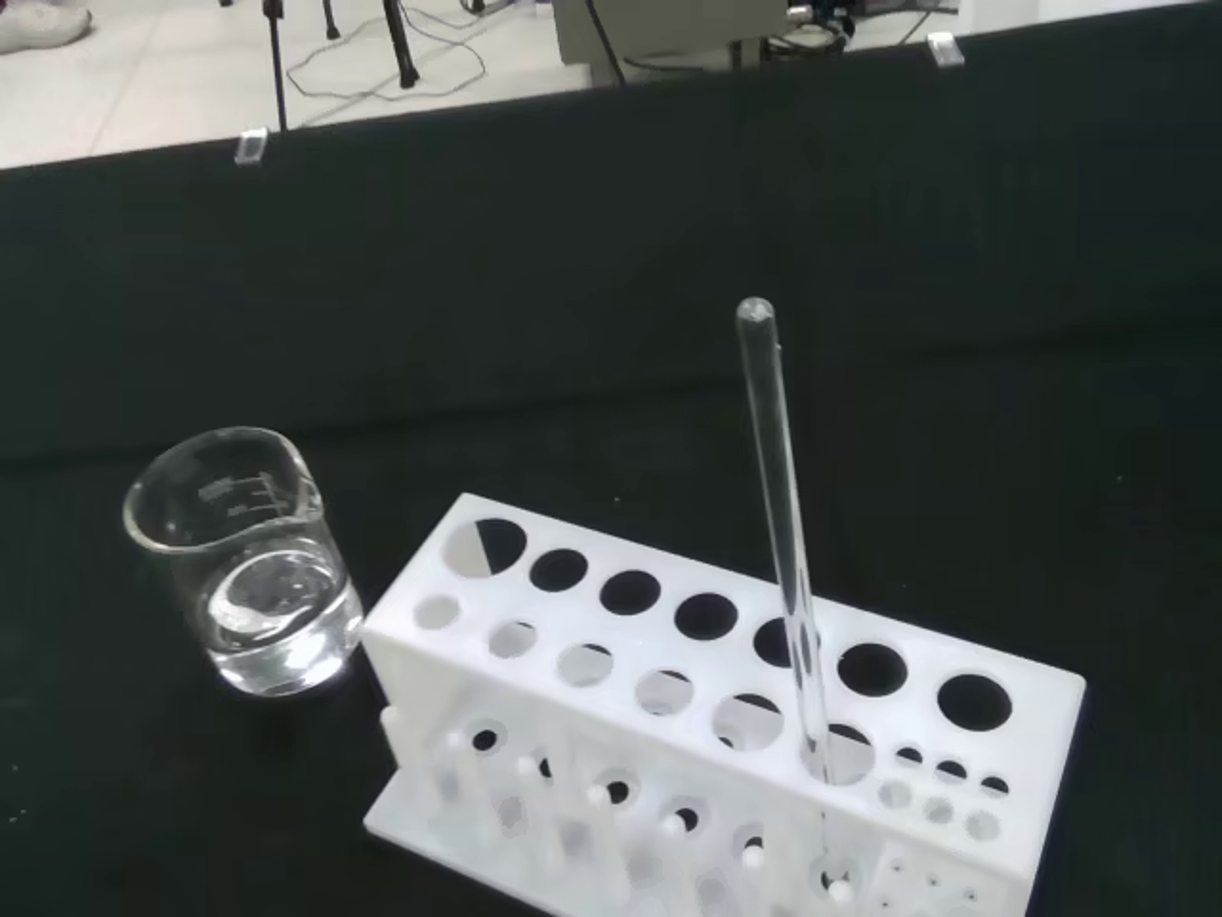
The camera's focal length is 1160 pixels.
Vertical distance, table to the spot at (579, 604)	89 mm
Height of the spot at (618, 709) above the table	90 mm
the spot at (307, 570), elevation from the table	59 mm
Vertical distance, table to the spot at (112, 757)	0 mm
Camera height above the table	400 mm
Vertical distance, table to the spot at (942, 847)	90 mm
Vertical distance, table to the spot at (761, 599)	90 mm
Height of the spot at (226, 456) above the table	86 mm
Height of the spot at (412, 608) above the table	89 mm
